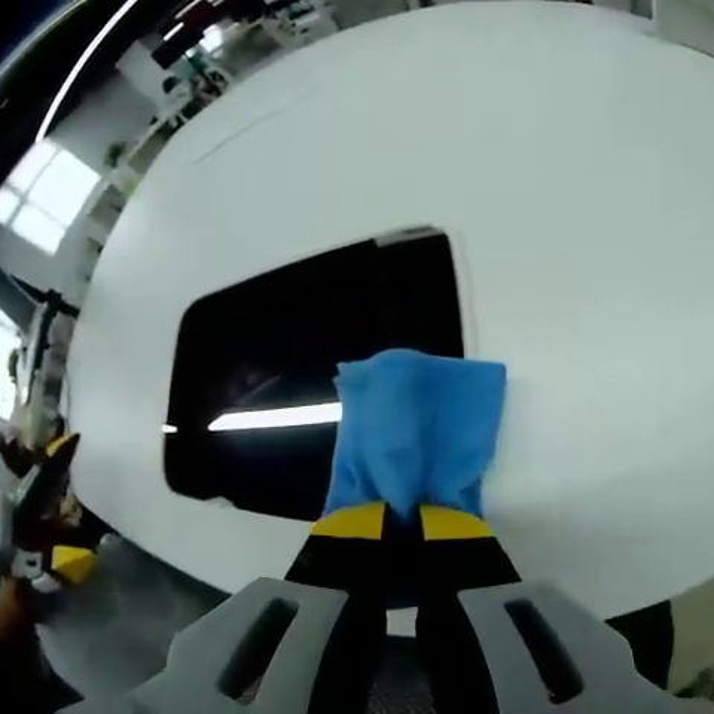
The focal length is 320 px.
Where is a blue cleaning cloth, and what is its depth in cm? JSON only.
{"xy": [417, 438], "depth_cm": 11.0}
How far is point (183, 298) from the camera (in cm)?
25.5
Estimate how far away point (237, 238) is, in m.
0.247
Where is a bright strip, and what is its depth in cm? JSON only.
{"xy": [317, 412], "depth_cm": 16.0}
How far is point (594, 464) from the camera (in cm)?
11.2
